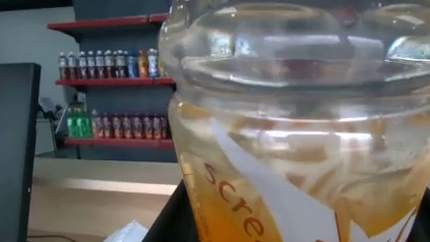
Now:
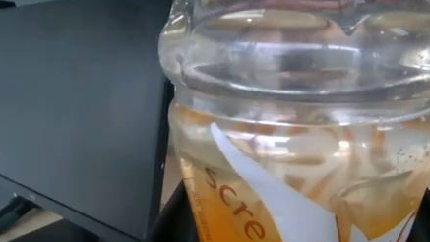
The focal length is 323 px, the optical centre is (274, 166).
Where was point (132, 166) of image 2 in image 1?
[2, 193]
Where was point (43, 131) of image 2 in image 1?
out of view
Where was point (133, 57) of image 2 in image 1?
[0, 116]
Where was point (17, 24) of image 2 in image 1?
out of view
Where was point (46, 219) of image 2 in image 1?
out of view
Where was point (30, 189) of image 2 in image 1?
out of view
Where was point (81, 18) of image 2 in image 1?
out of view
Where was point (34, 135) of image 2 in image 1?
out of view
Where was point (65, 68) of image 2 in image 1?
out of view
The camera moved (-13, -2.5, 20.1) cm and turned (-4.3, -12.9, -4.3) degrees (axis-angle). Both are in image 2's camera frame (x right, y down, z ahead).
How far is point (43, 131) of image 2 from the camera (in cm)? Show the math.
Same point in image 1: out of view, so can't triangulate
Depth: about 41.6 cm
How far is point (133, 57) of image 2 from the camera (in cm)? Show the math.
Same point in image 1: (0, 116)
Lens distortion: small
Without the rotation = (0, 116) rotated by (4.3, 12.9, 4.3) degrees = (108, 84)
Parallax in y = 84 - 57 = 27 px
Pixels from centre = 84 - 166 = -82 px
Depth = (focal length * move down - pixels from centre * move ahead) / parallax = (323 * (-2.5) - (-82) * 20.1) / 27 = (-807.5 - (-1648.2)) / 27 = 840.7 / 27 = 31.1 cm
